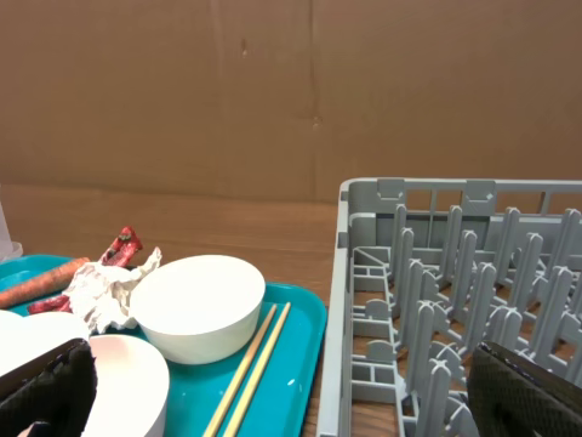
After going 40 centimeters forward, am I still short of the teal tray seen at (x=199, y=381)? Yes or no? no
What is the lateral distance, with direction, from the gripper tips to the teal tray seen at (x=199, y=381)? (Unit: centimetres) Around 6.6 centimeters left.
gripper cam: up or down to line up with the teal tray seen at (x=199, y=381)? Move down in the image.
